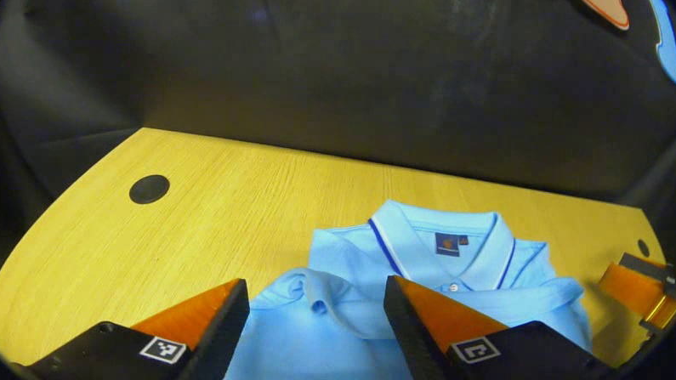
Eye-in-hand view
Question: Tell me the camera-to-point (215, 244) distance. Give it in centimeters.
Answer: around 23.5 cm

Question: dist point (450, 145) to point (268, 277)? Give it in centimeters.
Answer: around 26.8 cm

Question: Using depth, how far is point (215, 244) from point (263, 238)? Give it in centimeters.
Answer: around 4.7 cm

